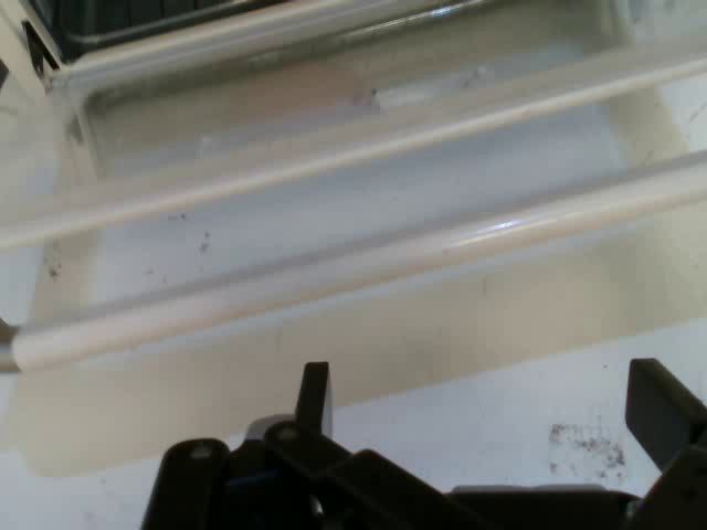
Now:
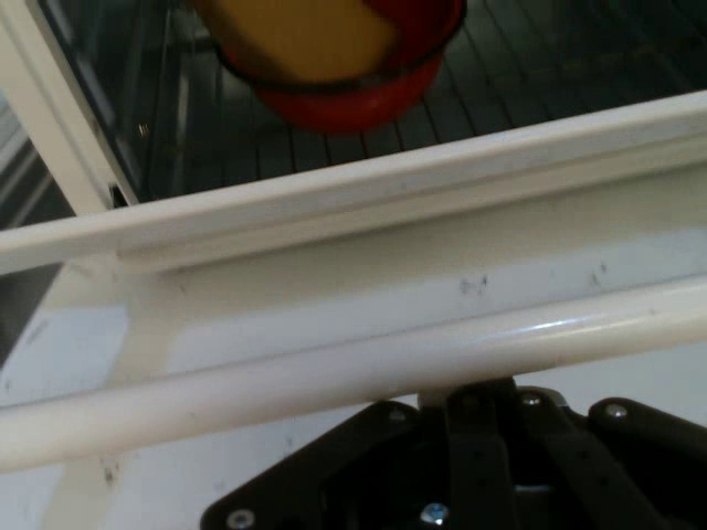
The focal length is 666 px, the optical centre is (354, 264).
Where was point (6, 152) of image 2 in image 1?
out of view
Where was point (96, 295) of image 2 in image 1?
[25, 129]
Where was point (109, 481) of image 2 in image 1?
[54, 276]
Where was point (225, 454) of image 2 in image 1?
[154, 250]
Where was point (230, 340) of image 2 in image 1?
[151, 160]
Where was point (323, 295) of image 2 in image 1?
[232, 116]
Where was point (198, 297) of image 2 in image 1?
[119, 125]
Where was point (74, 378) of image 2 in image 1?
[14, 200]
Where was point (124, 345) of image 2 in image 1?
[55, 170]
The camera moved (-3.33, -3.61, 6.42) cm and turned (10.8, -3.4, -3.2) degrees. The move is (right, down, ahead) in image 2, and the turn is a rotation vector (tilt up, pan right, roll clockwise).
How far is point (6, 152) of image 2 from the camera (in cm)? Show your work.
Match in image 1: out of view, so can't triangulate
Depth ≈ 59.9 cm
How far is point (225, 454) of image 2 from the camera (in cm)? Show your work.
Match in image 1: (154, 250)
Lens distortion: small
Corrected for the turn = (154, 250) rotated by (-10.8, 3.4, 3.2) degrees = (192, 366)
Parallax in y = 366 − 454 = -88 px
Pixels from centre = 366 − 264 = 102 px
Depth = (focal length × move down − pixels from centre × move ahead) ÷ parallax = (666 × (-3.61) − 102 × 6.42) ÷ (-88) = (-2404.26 − 654.84) ÷ (-88) = -3059.1 ÷ (-88) = 34.8 cm
